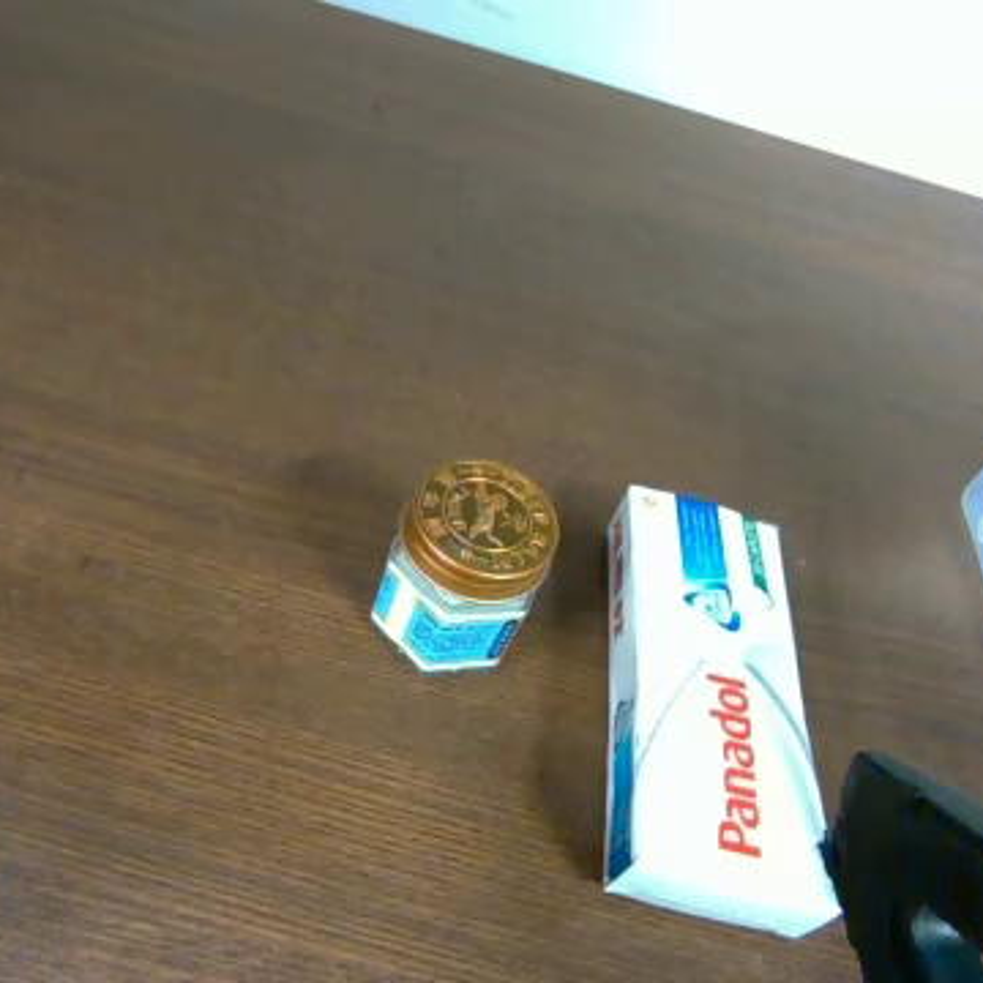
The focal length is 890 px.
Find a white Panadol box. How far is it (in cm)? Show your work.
Pixel: (714, 787)
Edge pixels: (613, 711), (801, 711)
Span in the image = 801 − 613 = 188 px
Actual span ≈ 5.0 cm
Depth = focal length × actual span ÷ span in the image = 890 × 5.0 ÷ 188 = 23.7 cm
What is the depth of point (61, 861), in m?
0.201
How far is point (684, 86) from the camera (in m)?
0.554
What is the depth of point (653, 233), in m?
0.446
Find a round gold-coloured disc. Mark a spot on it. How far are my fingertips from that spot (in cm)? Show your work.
Where the fingertips would meet: pixel (407, 806), depth ≈ 9.5 cm
Round gold-coloured disc: pixel (481, 517), depth ≈ 22.5 cm
Ahead = object depth − fingertip depth = 22.5 − 9.5 = 13.0 cm
Right of the fingertips ≈ 1.8 cm
Down from the fingertips ≈ -2.7 cm
Distance = √(ahead² + right² + down²) = √(13.0² + 1.8² + (-2.7)²) = 13.4 cm
